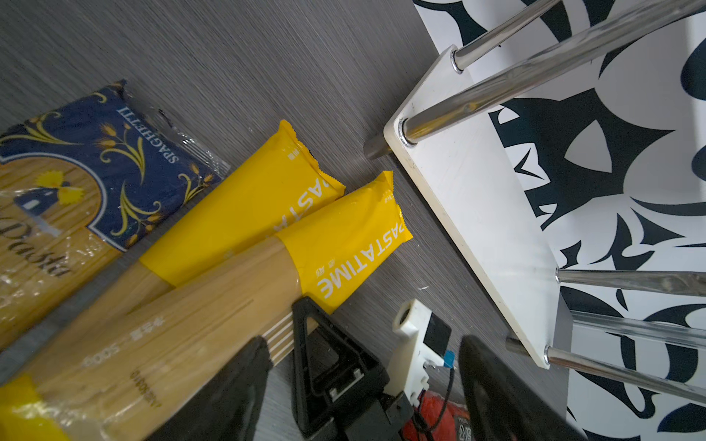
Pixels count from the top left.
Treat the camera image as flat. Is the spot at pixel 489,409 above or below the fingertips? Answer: below
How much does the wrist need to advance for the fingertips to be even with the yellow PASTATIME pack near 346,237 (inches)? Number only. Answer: 5.3
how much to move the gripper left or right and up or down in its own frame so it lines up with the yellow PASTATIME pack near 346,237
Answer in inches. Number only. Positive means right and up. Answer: (-0.5, -1.5)
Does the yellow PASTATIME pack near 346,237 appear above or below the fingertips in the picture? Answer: above
